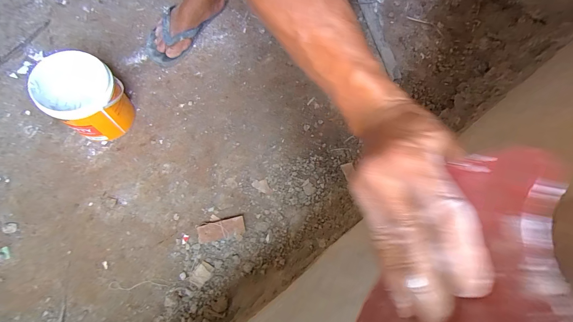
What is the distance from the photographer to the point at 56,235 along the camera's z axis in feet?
2.261

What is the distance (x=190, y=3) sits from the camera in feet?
2.350

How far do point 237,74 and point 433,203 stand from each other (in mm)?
721

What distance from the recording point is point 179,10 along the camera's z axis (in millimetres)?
746

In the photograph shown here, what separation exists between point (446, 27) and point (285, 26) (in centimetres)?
81.0

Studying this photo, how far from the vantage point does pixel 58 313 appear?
2.154 ft

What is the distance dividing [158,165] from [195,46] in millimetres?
348

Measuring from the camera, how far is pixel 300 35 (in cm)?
28.1

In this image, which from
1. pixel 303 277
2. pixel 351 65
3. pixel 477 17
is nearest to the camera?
pixel 351 65

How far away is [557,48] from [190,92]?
38.03 inches

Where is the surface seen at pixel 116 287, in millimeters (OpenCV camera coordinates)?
(-400, 299, 666)

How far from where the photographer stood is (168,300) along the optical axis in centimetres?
66.7

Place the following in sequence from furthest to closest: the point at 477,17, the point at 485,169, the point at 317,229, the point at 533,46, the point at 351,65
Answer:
the point at 477,17
the point at 533,46
the point at 317,229
the point at 351,65
the point at 485,169

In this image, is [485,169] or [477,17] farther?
[477,17]

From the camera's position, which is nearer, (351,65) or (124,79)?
(351,65)

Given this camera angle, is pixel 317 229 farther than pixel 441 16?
No

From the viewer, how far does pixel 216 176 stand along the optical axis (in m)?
0.724

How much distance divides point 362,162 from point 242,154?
0.544m

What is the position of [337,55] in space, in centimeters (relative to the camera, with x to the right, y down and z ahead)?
(4.9, -9.9, 26.7)

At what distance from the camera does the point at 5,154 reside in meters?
0.731

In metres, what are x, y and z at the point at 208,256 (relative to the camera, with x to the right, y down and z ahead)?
(-0.189, 0.233, 0.688)

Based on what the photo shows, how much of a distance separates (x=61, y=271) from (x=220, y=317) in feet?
1.300

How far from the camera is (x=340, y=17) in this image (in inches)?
10.89
